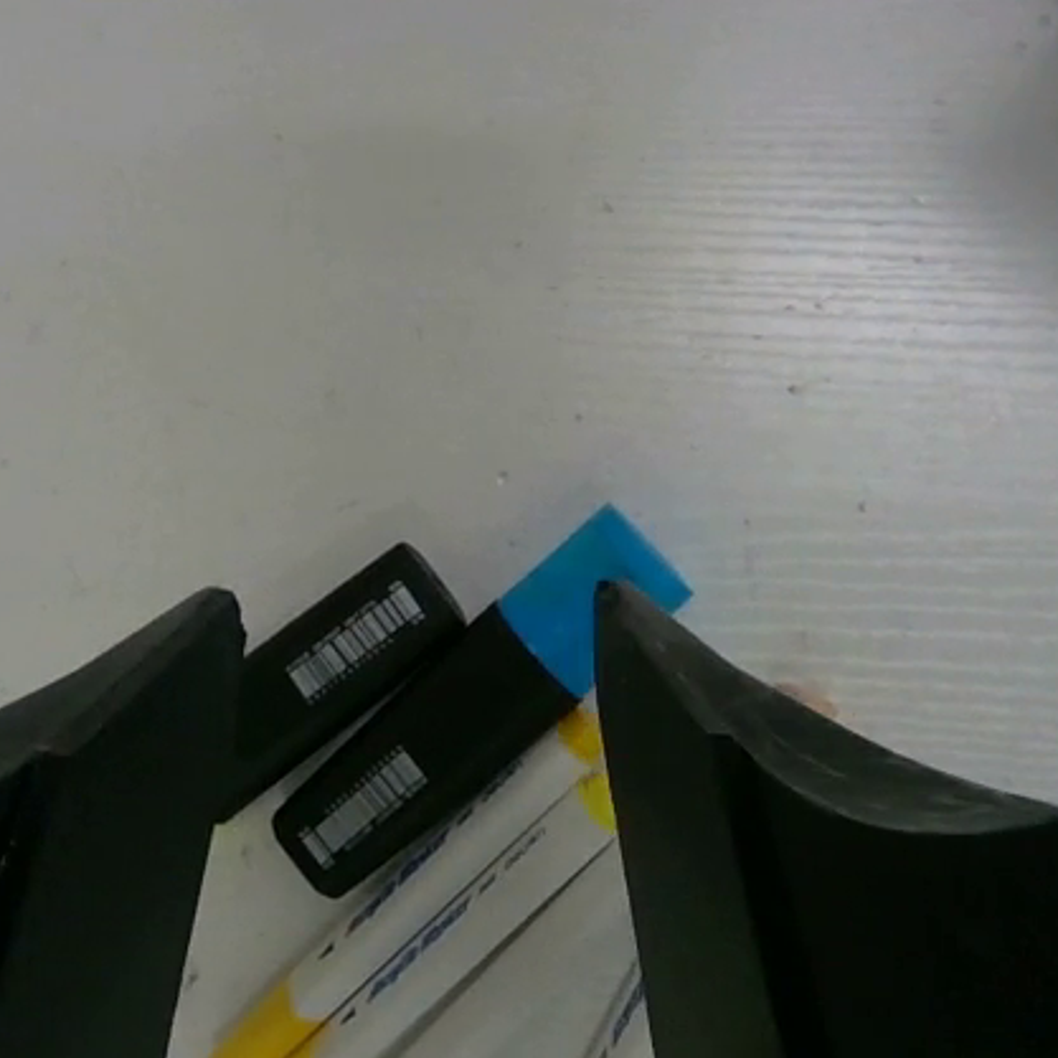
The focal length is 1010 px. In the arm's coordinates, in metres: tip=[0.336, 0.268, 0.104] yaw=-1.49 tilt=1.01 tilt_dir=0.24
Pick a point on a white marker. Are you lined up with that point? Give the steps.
White marker: pixel (437, 868)
Going straight down, the gripper lands at: (500, 602)
Offset right in the image ≈ -0.018 m
Offset up in the image ≈ -0.057 m
Image right, in the arm's axes = (cos(yaw), sin(yaw)) = (cos(-1.49), sin(-1.49)) = (0.081, -0.997)
Image up, in the arm's axes = (-sin(yaw), cos(yaw)) = (0.997, 0.081)
Move = offset right · image right + offset up · image up = -0.018 · (0.081, -0.997) + (-0.057) · (0.997, 0.081) = (-0.058, 0.013) m
New position = tip + move = (0.336, 0.268) + (-0.058, 0.013) = (0.278, 0.281) m
Distance to move = √((-0.058)² + 0.013²) = 0.059 m
Lined up (within 0.02 m)? 0.059 ≥ 0.02, so no
